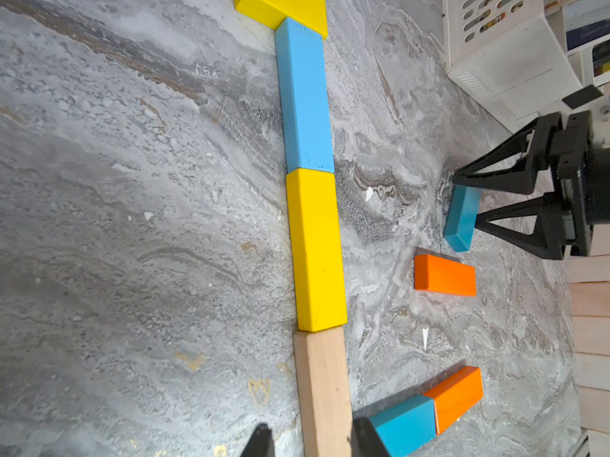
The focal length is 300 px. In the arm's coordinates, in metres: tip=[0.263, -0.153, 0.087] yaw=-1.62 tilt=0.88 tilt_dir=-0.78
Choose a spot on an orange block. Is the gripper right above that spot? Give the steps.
Orange block: at (456, 394)
Where the gripper would land: (222, 385)
Gap right in the image ≈ 0.211 m
Gap up in the image ≈ -0.036 m
Image right, in the arm's axes = (cos(yaw), sin(yaw)) = (cos(-1.62), sin(-1.62)) = (-0.049, -0.999)
Image up, in the arm's axes = (-sin(yaw), cos(yaw)) = (0.999, -0.049)
Move = gap right × image right + gap up × image up = 0.211 × (-0.049, -0.999) + (-0.036) × (0.999, -0.049) = (-0.046, -0.209) m
Target = tip + move = (0.263, -0.153) + (-0.046, -0.209) = (0.217, -0.362) m
Distance to move = √((-0.046)² + (-0.209)²) = 0.214 m
Lined up (within 0.02 m)? 0.214 ≥ 0.02, so no
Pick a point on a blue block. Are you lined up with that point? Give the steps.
Blue block: at (301, 73)
Where the gripper would land: (222, 385)
Gap right in the image ≈ 0.033 m
Gap up in the image ≈ 0.167 m
Image right, in the arm's axes = (cos(yaw), sin(yaw)) = (cos(-1.62), sin(-1.62)) = (-0.049, -0.999)
Image up, in the arm's axes = (-sin(yaw), cos(yaw)) = (0.999, -0.049)
Move = gap right × image right + gap up × image up = 0.033 × (-0.049, -0.999) + 0.167 × (0.999, -0.049) = (0.165, -0.041) m
Target = tip + move = (0.263, -0.153) + (0.165, -0.041) = (0.428, -0.194) m
Distance to move = √(0.165² + (-0.041)²) = 0.170 m
Lined up (within 0.02 m)? 0.170 ≥ 0.02, so no
